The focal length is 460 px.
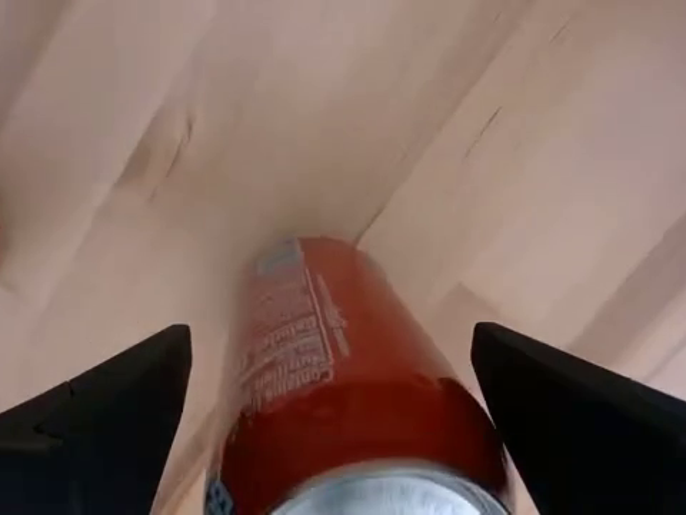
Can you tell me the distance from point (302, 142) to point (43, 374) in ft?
0.48

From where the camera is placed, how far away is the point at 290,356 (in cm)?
9.7

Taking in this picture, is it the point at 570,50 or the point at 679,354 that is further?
the point at 679,354

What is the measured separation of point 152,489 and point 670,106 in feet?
0.76

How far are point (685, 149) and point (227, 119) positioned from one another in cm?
19.0

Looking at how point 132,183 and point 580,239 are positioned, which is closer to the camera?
point 132,183

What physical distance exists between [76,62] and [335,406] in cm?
15.0

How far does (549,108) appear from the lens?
19.2 centimetres

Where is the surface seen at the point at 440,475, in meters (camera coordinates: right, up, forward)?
(0.016, -0.036, 0.077)

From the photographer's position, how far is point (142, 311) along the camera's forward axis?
18.4 cm

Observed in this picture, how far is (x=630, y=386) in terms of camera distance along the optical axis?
0.08 m

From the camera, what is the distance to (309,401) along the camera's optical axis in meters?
0.08

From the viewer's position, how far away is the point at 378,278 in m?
0.16

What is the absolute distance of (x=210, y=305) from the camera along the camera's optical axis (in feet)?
0.62

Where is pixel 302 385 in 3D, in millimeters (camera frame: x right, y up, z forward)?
(-8, -24, 87)

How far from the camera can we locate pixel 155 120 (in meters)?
0.16

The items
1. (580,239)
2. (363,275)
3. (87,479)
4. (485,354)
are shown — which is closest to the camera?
(87,479)

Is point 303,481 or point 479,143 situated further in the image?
point 479,143

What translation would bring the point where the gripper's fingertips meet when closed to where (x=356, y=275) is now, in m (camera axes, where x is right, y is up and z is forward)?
(0.005, 0.013, 0.036)

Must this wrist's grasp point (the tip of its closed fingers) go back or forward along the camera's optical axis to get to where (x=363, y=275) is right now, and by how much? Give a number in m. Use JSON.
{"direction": "forward", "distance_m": 0.041}

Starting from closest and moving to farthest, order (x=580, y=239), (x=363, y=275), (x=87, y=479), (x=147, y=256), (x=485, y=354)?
(x=87, y=479)
(x=485, y=354)
(x=363, y=275)
(x=147, y=256)
(x=580, y=239)

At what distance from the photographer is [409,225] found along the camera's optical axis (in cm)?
19.5

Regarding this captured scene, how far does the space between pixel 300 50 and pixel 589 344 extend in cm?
18.6

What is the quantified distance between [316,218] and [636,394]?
130mm

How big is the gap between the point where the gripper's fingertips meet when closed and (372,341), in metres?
0.01

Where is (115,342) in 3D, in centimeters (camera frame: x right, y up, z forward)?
(-9.6, -3.6, 18.6)

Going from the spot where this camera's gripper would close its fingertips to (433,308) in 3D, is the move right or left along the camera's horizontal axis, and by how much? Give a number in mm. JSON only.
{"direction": "right", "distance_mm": 40}
